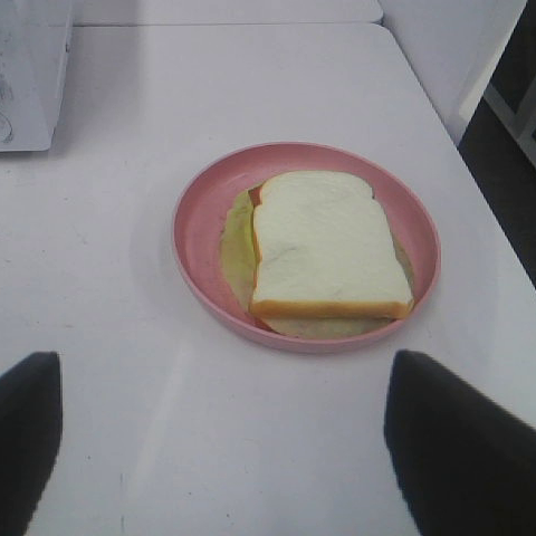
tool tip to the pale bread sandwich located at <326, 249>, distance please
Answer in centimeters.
28.2 cm
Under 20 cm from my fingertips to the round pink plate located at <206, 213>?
no
